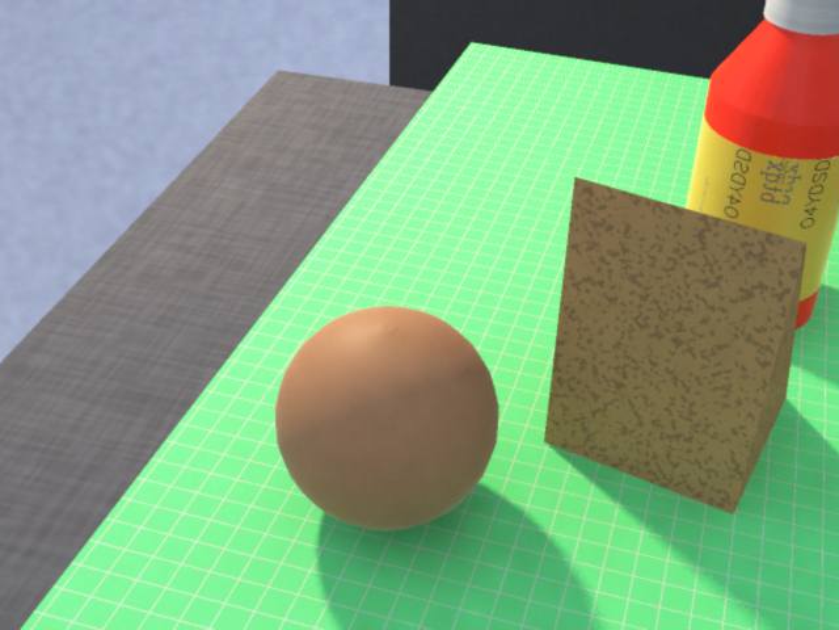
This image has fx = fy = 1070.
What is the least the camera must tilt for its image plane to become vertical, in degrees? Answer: 36
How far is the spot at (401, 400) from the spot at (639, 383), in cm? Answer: 8.3
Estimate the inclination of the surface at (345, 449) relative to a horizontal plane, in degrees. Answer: 64
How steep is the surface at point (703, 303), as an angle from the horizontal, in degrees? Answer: 90
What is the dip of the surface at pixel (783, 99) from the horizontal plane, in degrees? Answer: 58
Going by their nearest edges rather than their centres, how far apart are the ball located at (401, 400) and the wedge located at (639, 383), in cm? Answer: 2.5
